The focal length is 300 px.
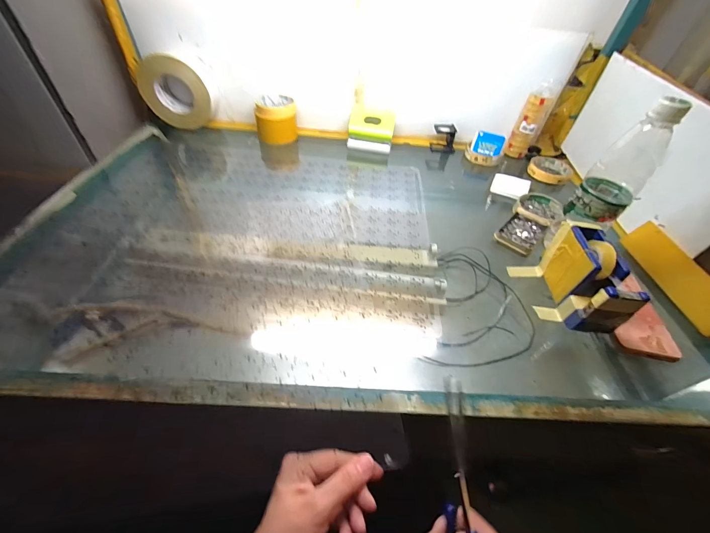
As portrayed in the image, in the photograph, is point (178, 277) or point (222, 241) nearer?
point (178, 277)

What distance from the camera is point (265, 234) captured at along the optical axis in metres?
0.47

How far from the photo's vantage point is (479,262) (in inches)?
26.65

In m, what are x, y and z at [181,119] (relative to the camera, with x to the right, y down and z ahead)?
(-0.386, -0.326, 0.671)

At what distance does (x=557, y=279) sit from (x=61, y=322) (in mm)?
814

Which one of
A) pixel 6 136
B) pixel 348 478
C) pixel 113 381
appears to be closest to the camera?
pixel 348 478

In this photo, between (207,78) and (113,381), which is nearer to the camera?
(113,381)

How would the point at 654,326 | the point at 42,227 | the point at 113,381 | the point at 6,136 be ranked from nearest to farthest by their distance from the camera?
the point at 113,381
the point at 654,326
the point at 42,227
the point at 6,136

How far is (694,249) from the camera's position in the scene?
0.44 m

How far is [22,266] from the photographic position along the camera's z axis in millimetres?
446

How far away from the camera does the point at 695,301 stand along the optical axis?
41.3 centimetres

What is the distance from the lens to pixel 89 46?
0.72 metres

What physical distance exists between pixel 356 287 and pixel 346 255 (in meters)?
0.06

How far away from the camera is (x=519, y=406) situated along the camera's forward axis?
321 mm

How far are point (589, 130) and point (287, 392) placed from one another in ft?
2.66

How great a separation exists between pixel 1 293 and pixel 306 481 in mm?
497

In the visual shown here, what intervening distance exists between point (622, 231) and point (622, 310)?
11.83 inches

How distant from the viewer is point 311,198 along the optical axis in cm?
54.4

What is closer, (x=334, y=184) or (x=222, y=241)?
(x=222, y=241)

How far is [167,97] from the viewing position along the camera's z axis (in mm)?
662

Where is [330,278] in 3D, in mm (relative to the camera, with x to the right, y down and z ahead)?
(-34, 17, 415)

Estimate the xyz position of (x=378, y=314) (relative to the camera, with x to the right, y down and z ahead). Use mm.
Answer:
(30, 60, 382)

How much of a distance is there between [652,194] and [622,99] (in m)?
0.21
